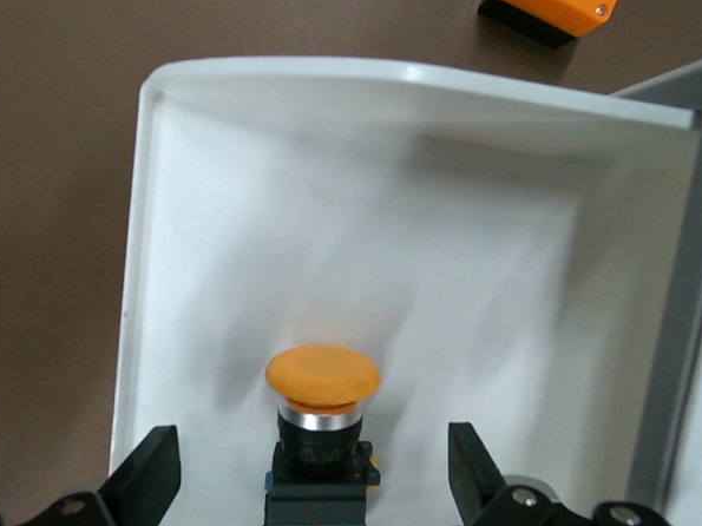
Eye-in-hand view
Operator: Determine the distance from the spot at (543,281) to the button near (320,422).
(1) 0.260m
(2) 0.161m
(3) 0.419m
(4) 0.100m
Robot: 4
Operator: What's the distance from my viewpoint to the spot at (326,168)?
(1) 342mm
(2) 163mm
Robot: 2
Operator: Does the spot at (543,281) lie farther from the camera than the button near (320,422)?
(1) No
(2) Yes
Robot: 2
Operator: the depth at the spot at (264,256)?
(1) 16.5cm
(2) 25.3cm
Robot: 1
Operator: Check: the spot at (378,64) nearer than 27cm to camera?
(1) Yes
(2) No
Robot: 1
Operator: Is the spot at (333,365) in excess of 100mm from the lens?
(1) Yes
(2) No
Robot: 1
